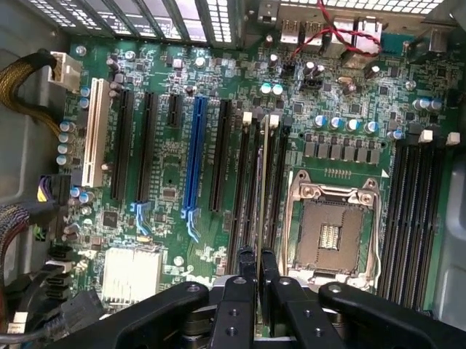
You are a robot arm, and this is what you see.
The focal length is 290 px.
From where this photo was taken, how far away is the empty socket? Answer: 232 mm
open gripper how much for the empty socket? Answer: 46 mm
Depth estimate for the motherboard, please. Answer: 237 mm
Estimate how far the motherboard at x=168, y=175 lies from the empty socket at x=335, y=233 in the physical scene. Answer: 144 mm
